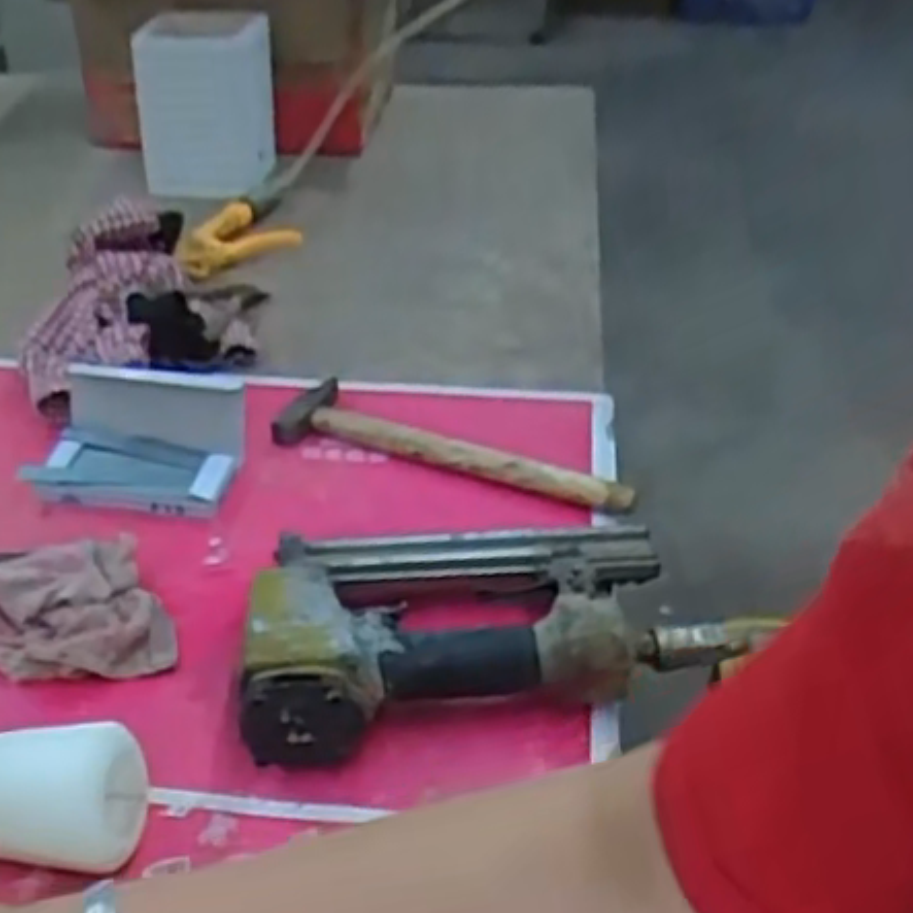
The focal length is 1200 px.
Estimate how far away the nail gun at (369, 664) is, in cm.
63.7
